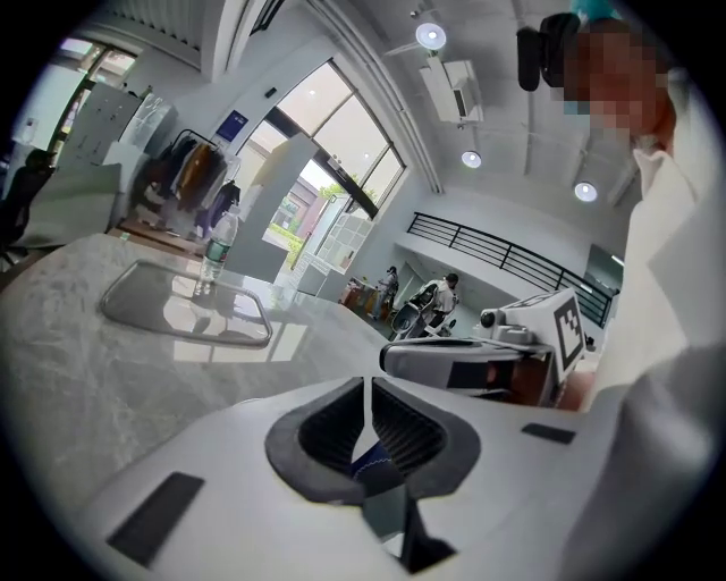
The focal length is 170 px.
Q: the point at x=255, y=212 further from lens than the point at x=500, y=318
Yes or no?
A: yes
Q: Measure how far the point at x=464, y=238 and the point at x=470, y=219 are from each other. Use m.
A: 0.62 meters
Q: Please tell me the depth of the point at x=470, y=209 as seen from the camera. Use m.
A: 4.13 meters
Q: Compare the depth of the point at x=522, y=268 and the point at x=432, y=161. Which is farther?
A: the point at x=432, y=161
